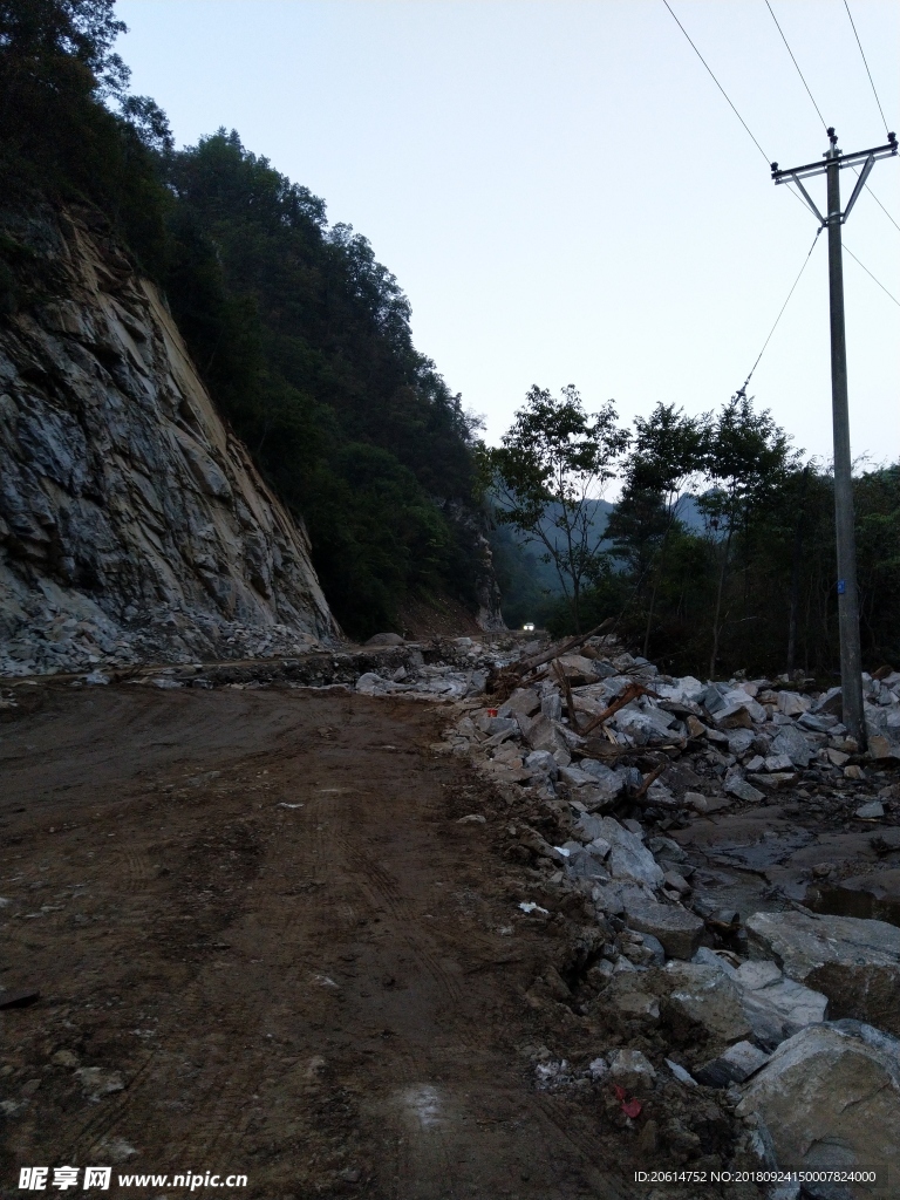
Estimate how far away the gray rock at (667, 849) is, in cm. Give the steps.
Edge pixels: (648, 848), (684, 850)
Real size ≈ 35.2 cm
Apparent size = √((684 − 648)² + (850 − 848)²) = 36 px
Focal length ≈ 770 px
Distance from the camera = focal length × real size / apparent size = 770 × 35.2 / 36 = 752.9 cm
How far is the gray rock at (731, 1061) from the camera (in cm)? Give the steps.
Edge pixels: (704, 1085), (758, 1048)
Real size ≈ 25.1 cm
Apparent size = √((758 − 704)² + (1085 − 1048)²) = 65 px
Distance from the camera = focal length × real size / apparent size = 770 × 25.1 / 65 = 297.3 cm
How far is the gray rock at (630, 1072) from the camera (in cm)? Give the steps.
Edge pixels: (609, 1073), (655, 1073)
Real size ≈ 17.2 cm
Apparent size = 655 − 609 = 46 px
Distance from the camera = focal length × real size / apparent size = 770 × 17.2 / 46 = 287.9 cm
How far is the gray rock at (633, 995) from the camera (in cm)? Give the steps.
Edge pixels: (598, 999), (660, 999)
Real size ≈ 27.3 cm
Apparent size = 660 − 598 = 62 px
Distance from the camera = focal length × real size / apparent size = 770 × 27.3 / 62 = 339.0 cm
